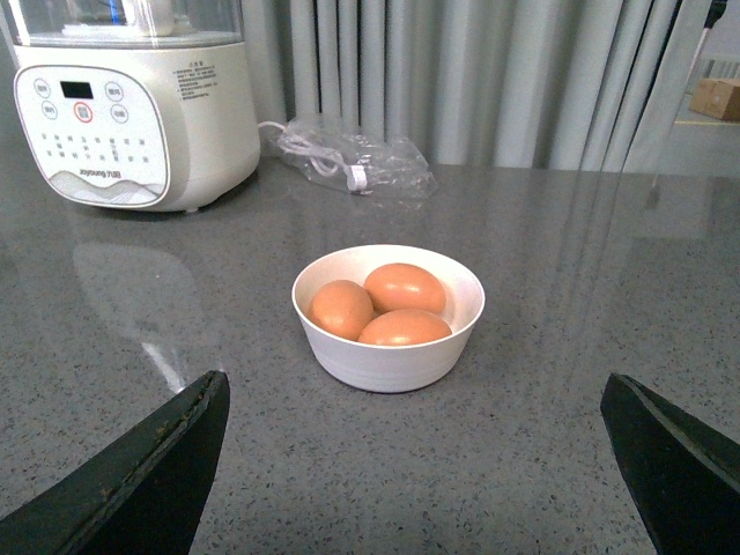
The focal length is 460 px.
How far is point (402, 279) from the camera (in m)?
0.31
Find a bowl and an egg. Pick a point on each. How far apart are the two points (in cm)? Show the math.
Bowl: at (378, 369), depth ≈ 25.1 cm
Egg: at (407, 326), depth ≈ 25.7 cm
Offset in the image plane ≈ 2.8 cm
Depth offset = 25.7 − 25.1 = 0.6 cm
Total distance = √(offset in the image plane² + depth offset²) = √(2.8² + 0.6²) = 2.9 cm
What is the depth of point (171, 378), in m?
0.28
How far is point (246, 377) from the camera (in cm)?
28.3
